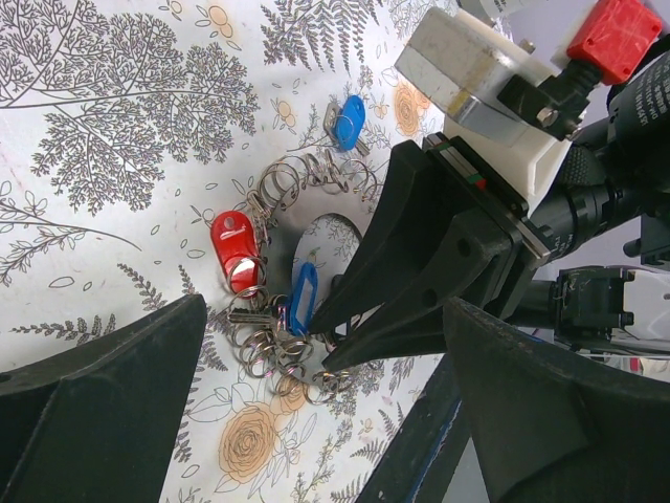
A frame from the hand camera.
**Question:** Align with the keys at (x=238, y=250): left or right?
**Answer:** Left

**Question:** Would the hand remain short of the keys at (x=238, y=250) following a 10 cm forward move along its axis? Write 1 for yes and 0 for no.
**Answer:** 0

